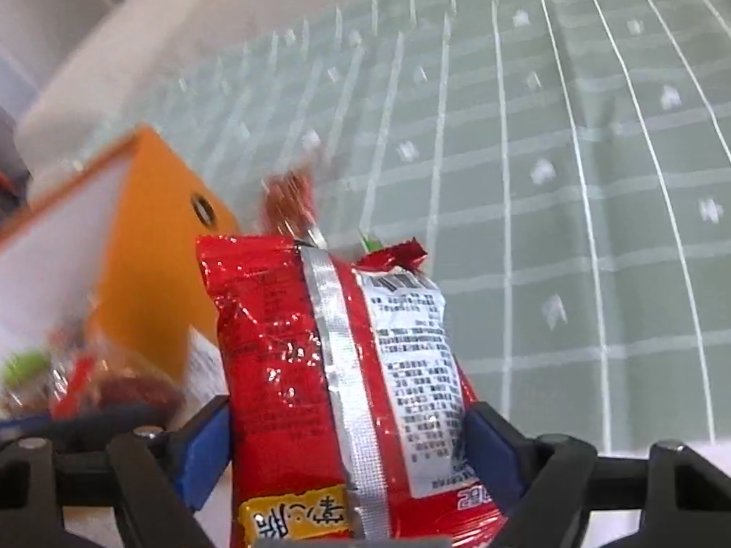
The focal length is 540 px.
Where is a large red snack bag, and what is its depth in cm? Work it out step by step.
Location: (351, 394)
Edge pixels: (231, 405), (464, 379)
Span in pixels = √((464 - 231)² + (405 - 379)²) = 234 px
True span ≈ 6.1 cm
Depth = focal length × true span / span in pixels = 540 × 6.1 / 234 = 14.1 cm
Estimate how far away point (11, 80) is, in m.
1.978
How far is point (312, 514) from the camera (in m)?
0.117
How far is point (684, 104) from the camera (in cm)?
28.1
